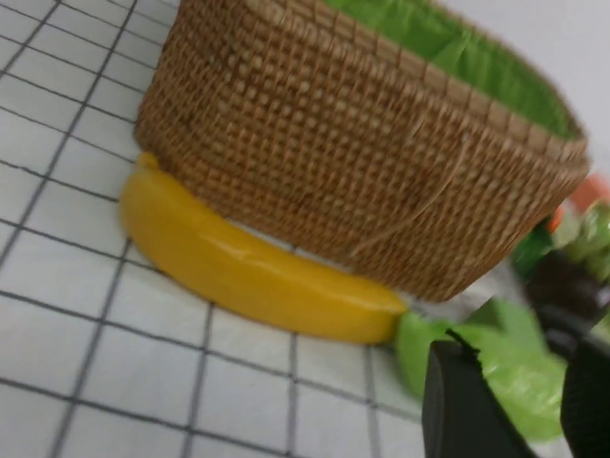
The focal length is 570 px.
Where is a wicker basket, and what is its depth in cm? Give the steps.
Position in the image: (331, 146)
Opposite edges: (158, 63), (540, 219)
Size in the image = √((540 - 158)² + (219 - 63)²) = 413 px
Real size ≈ 23.4 cm
Depth = focal length · real size / size in the image = 570 · 23.4 / 413 = 32.3 cm
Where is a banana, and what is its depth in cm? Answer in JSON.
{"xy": [247, 274], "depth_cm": 27.2}
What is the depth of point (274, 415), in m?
0.278
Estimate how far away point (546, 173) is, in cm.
31.0
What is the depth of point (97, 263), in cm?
27.7
